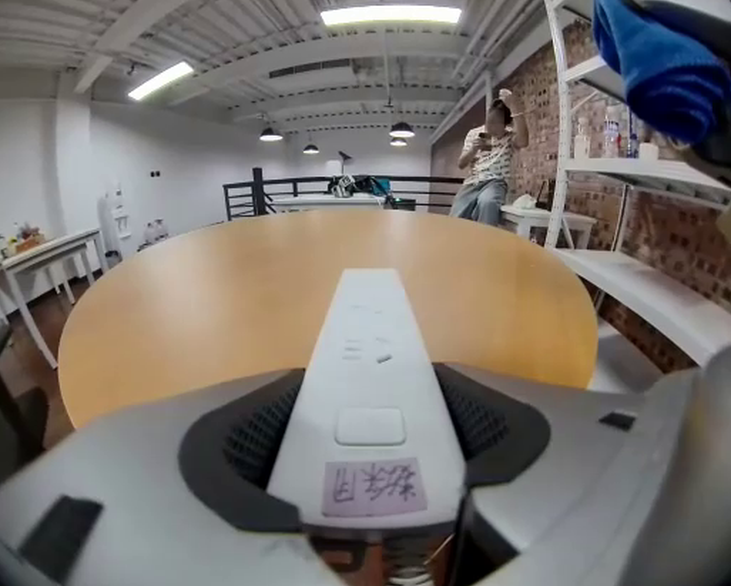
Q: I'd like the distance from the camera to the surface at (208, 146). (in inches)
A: 113.6 in.
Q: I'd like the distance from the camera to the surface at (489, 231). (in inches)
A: 21.2 in.
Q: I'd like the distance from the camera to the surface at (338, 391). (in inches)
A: 3.2 in.
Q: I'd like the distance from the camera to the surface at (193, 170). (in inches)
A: 110.1 in.
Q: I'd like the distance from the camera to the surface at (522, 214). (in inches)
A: 36.8 in.
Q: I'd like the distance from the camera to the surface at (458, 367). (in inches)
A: 3.4 in.
